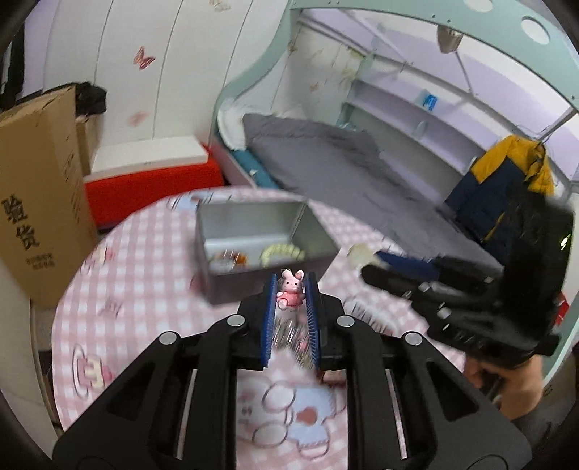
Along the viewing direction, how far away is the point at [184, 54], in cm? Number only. 84.2
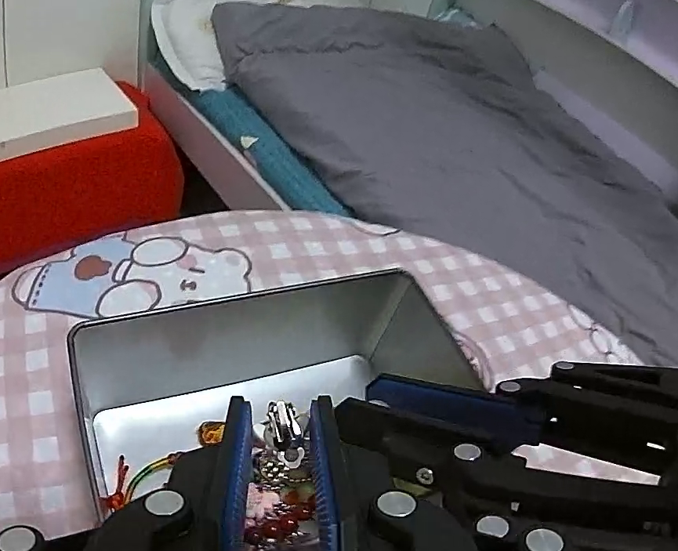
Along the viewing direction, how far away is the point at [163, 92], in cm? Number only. 111.7
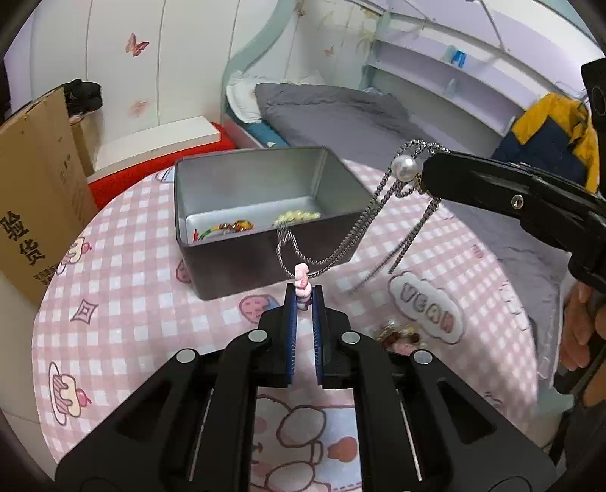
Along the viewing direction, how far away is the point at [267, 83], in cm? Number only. 102.5
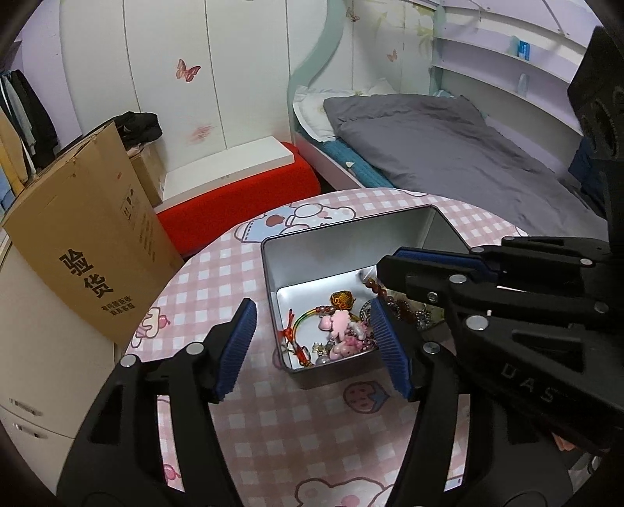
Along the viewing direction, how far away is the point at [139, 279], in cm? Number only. 61.4
